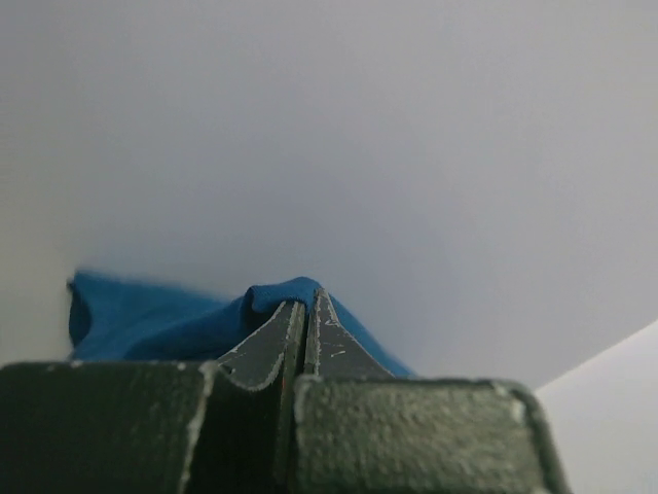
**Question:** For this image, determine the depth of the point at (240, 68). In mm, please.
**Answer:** approx. 342 millimetres

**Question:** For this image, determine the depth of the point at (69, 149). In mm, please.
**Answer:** approx. 358 millimetres

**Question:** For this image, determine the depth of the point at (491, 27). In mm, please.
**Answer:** approx. 356 millimetres

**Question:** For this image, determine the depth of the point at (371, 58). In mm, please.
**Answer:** approx. 357 millimetres

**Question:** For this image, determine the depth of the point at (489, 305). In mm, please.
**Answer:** approx. 636 millimetres

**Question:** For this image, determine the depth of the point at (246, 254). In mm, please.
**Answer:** approx. 476 millimetres

